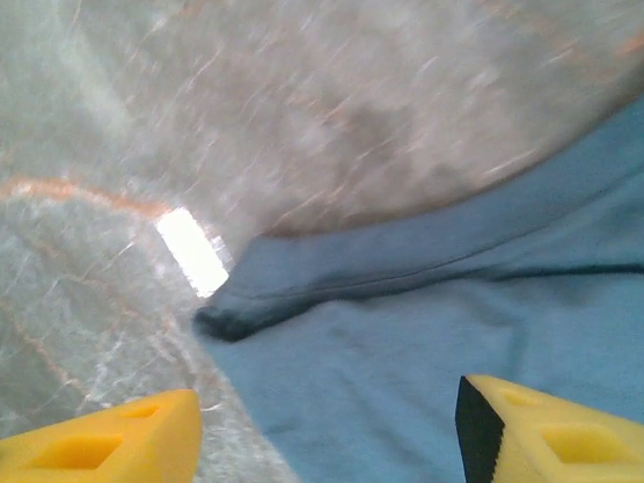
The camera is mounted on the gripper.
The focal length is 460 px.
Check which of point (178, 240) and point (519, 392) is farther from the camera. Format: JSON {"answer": "point (178, 240)"}
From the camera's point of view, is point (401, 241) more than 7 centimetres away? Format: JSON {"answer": true}
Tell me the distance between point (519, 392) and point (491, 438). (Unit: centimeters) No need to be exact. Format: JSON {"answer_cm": 1}
